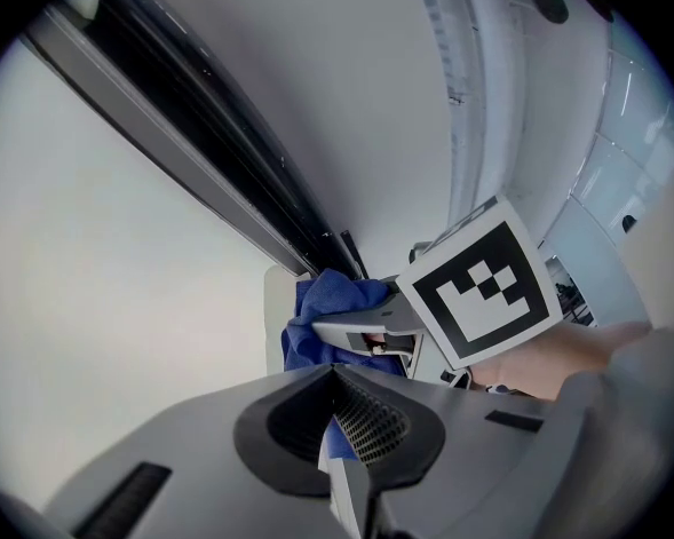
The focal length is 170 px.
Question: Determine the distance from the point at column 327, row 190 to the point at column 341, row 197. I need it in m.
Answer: about 0.029m

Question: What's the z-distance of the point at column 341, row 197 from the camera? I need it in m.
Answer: about 0.290m

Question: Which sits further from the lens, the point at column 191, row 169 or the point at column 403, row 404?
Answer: the point at column 191, row 169

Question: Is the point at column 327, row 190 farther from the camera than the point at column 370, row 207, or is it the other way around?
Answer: the point at column 370, row 207

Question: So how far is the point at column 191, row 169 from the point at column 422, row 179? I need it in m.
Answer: about 0.352m

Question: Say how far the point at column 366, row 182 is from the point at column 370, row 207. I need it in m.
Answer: about 0.055m

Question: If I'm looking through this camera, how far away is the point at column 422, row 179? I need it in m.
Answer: about 0.293m

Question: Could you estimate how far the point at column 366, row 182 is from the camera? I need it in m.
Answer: about 0.279m

